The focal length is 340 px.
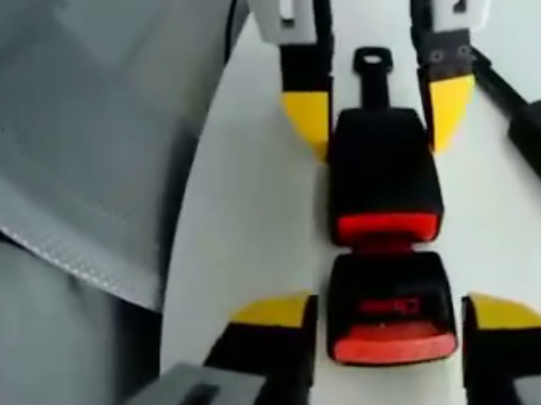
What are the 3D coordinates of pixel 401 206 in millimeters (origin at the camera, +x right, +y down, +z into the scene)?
(54, 2, 132)

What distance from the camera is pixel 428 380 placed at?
0.123 metres

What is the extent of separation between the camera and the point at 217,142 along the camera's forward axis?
216 millimetres

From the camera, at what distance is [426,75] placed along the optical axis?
129 millimetres

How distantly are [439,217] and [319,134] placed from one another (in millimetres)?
69

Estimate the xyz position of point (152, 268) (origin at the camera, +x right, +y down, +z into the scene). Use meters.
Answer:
(-0.071, 0.039, 0.187)

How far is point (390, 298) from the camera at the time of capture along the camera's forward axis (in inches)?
4.61

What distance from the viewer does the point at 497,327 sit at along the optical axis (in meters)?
0.077

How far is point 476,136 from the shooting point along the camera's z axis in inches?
6.88

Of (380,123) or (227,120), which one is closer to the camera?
(380,123)

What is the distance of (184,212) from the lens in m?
0.195

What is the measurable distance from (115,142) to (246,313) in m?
0.139

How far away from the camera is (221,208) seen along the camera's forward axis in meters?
0.191

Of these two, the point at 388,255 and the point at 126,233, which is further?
the point at 126,233

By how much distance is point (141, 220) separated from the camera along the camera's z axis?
0.637 feet

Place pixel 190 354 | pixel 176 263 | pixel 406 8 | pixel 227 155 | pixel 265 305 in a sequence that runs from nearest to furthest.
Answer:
pixel 265 305, pixel 190 354, pixel 176 263, pixel 227 155, pixel 406 8

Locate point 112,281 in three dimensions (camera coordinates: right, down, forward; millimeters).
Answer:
(-88, 44, 165)

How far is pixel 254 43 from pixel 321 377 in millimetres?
251

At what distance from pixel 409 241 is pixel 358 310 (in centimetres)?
4.3

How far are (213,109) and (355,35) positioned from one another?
5.14 inches

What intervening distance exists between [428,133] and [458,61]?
4.1 cm

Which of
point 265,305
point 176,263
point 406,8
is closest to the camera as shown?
point 265,305

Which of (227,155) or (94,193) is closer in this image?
(94,193)
